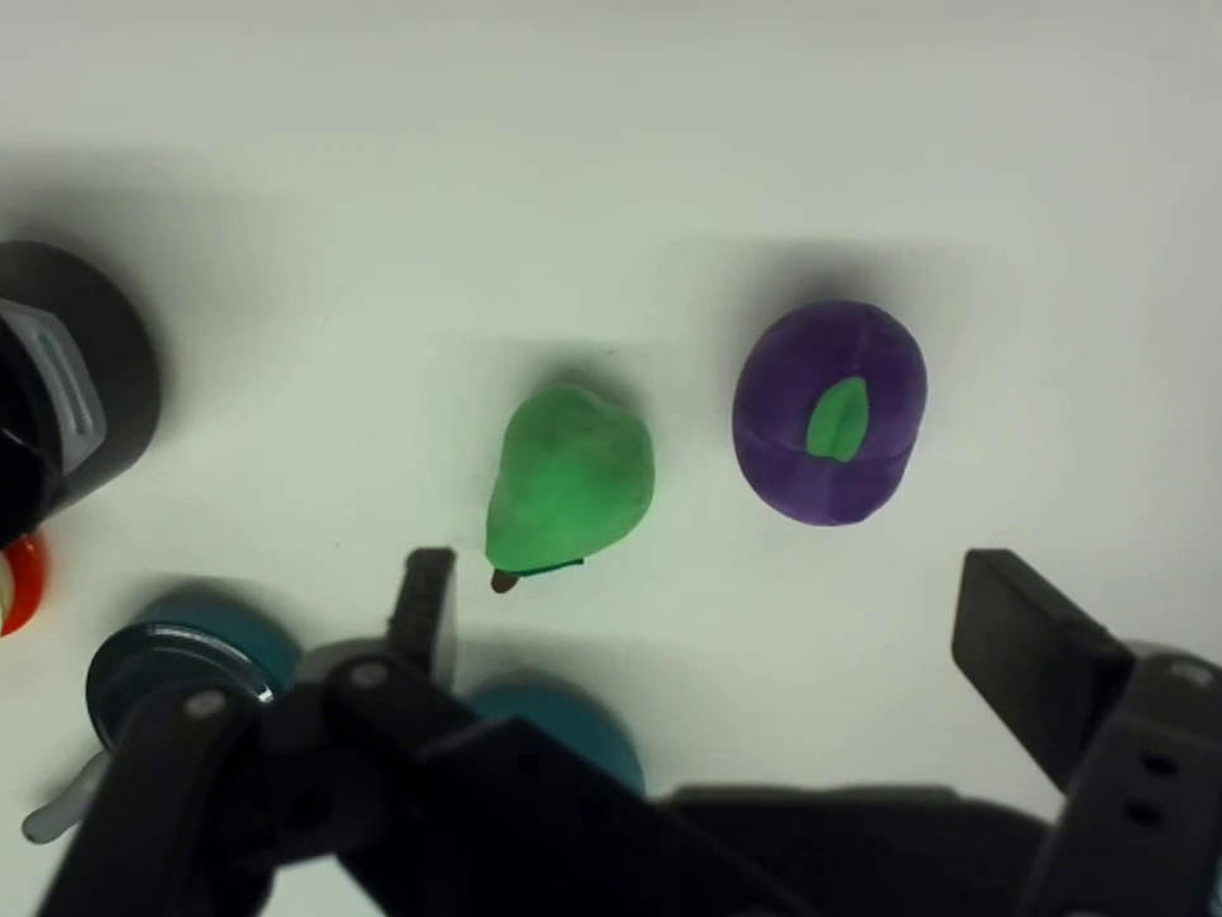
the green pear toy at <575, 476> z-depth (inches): 13.3
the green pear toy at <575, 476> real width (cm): 5.9
